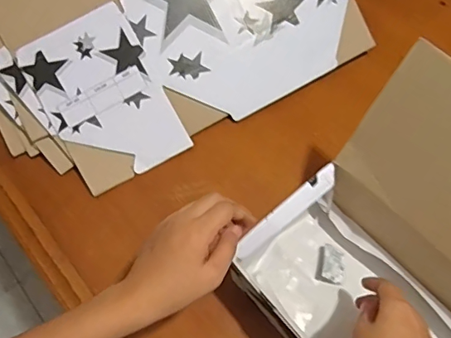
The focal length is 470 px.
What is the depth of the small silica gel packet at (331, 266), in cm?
52.3
